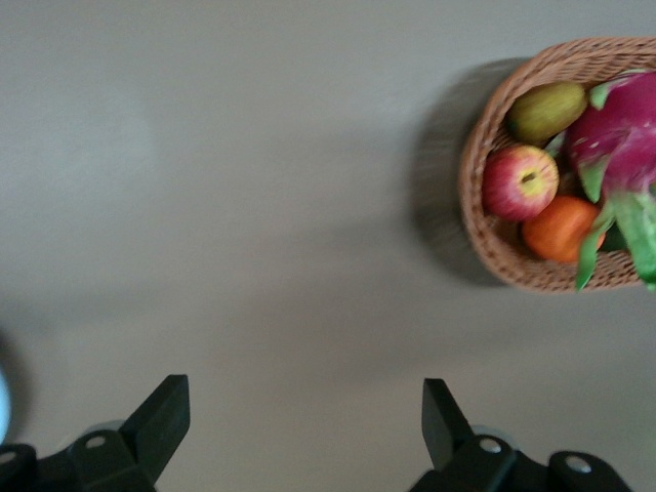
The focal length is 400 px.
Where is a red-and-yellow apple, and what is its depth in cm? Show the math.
Position in the image: (520, 173)
Endpoints: (517, 220), (523, 145)
Apparent size = sqrt((523 - 517)**2 + (220 - 145)**2) = 75 px
Real size ~ 6.9 cm
Distance from the camera = focal length * real size / apparent size = 400 * 6.9 / 75 = 36.8 cm
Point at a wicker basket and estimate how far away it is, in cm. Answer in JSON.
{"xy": [590, 60], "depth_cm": 36.5}
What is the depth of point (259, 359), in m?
0.426
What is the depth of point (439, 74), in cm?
39.2
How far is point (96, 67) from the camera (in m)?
0.330
